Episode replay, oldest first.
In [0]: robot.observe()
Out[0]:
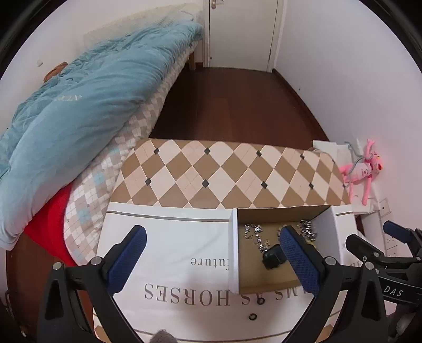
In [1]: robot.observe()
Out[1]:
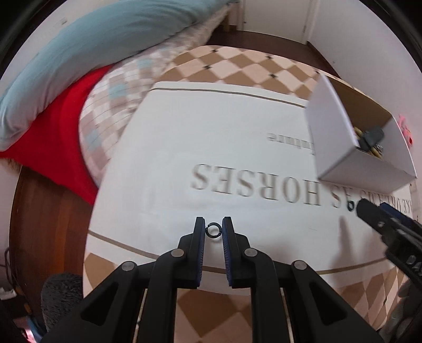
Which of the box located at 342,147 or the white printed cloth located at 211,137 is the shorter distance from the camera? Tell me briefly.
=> The box.
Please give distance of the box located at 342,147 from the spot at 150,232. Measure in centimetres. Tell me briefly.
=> About 19.9 cm apart.
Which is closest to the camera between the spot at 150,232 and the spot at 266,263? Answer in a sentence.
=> Pretty sure it's the spot at 266,263.
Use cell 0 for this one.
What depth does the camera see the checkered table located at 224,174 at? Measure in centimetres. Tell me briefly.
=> About 33.4 cm.
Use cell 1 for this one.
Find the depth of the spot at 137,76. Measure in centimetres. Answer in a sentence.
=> The spot at 137,76 sits about 21.9 cm away.
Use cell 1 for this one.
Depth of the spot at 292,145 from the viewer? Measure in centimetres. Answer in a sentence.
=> That's 17.7 cm.
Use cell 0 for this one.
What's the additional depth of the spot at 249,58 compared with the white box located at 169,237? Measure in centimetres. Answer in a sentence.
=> The spot at 249,58 sits 136.3 cm further back.
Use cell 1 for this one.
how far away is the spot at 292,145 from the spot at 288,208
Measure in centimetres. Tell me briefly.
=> Close to 7.9 cm.
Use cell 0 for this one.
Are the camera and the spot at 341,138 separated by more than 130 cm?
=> no
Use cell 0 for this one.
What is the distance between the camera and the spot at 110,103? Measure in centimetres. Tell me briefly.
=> Estimated at 29.5 cm.
